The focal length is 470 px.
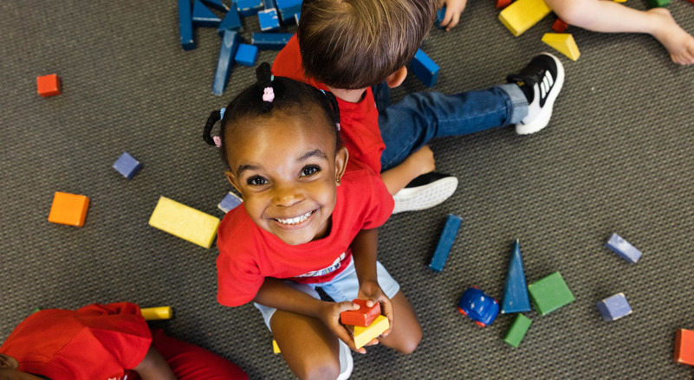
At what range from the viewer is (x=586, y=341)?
1043 mm

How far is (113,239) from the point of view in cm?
112

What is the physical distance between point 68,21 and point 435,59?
3.17 feet

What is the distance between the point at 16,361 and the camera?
0.67 metres

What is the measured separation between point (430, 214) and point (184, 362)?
2.09ft

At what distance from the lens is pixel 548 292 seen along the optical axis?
1.05 meters

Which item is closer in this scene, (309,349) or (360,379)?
(309,349)

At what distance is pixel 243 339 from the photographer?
1.07 meters

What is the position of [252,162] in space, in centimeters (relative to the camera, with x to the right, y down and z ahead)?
(-12, -4, 61)

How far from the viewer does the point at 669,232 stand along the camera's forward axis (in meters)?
1.08

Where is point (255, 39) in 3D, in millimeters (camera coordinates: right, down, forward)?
(-230, -377, 1168)

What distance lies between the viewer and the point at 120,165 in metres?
1.12

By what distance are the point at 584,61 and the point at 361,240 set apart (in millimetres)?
754

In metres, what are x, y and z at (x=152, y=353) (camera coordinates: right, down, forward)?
(-0.37, 0.31, 0.89)

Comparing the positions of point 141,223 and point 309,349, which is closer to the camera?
point 309,349

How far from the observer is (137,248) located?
43.7 inches

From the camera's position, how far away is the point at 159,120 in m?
1.17

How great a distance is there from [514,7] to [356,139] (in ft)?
2.14

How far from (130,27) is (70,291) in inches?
26.8

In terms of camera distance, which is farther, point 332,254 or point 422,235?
point 422,235

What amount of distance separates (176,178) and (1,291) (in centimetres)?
47
